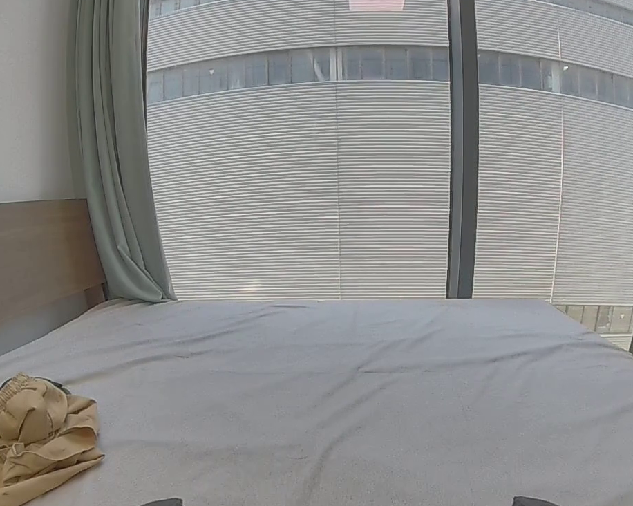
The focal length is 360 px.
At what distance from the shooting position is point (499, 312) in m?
1.179

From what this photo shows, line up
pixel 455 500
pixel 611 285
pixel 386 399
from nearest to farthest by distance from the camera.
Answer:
1. pixel 455 500
2. pixel 386 399
3. pixel 611 285

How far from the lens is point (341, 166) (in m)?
1.534

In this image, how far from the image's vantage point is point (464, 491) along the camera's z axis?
0.373 m

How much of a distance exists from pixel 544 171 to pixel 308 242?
1059 mm

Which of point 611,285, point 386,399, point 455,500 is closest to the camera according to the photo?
point 455,500

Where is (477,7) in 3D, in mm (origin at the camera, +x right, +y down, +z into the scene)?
(652, -1077, 1322)

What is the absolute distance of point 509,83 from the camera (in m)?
1.326

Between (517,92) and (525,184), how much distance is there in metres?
0.386

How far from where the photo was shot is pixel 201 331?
1.098 meters

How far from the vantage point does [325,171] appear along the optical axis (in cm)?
154.0

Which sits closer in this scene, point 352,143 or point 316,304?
point 316,304

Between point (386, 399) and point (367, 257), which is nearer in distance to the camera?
point (386, 399)

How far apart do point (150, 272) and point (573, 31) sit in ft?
7.092

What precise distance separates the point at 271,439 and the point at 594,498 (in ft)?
1.620

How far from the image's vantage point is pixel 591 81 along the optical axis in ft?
4.153

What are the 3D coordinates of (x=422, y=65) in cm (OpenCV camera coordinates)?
(44.1, -82.8, 146.1)

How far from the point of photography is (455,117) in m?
1.415

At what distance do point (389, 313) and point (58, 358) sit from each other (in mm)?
1061

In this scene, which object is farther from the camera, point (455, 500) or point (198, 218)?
point (198, 218)

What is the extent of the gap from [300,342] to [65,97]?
1.553 m

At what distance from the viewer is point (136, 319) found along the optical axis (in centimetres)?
124.4

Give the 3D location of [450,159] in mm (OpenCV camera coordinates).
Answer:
(568, -419, 1490)
